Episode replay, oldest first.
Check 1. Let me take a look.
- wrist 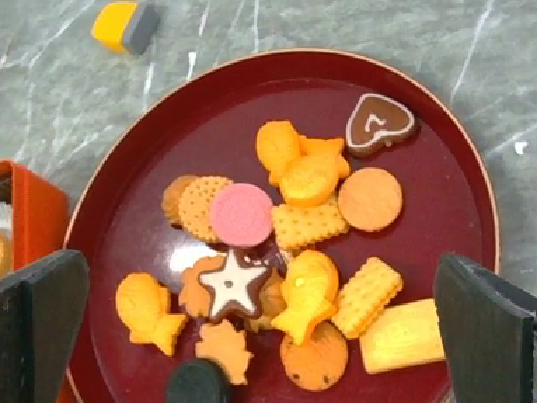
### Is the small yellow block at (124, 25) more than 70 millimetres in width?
no

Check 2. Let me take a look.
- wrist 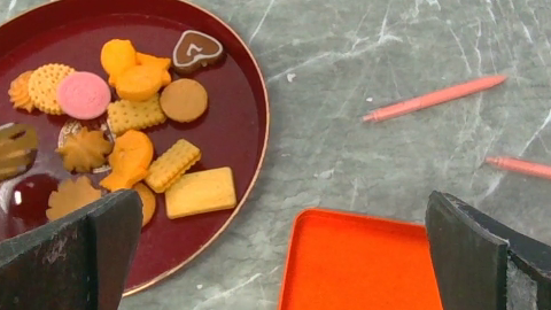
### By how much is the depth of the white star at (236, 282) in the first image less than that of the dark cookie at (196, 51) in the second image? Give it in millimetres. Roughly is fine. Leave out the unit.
86

